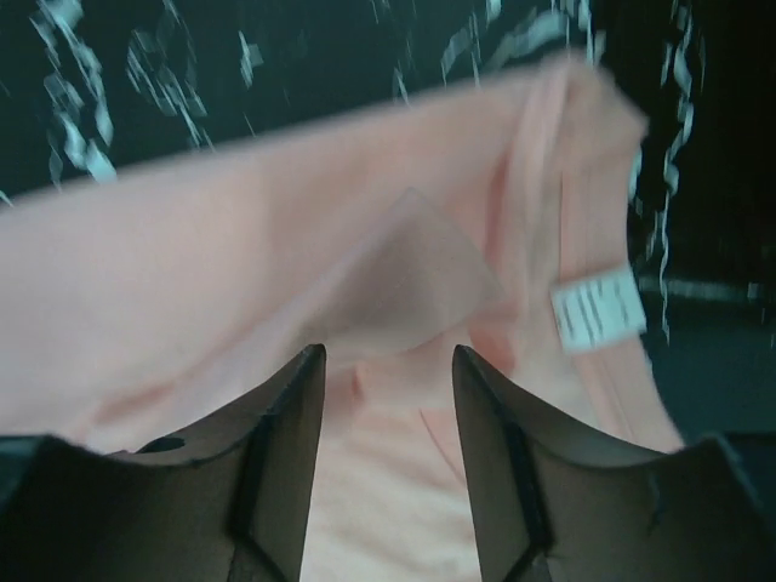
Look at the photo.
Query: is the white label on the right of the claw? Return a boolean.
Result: True
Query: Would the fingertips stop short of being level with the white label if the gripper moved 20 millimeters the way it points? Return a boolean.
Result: True
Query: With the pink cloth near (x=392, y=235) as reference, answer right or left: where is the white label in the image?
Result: right
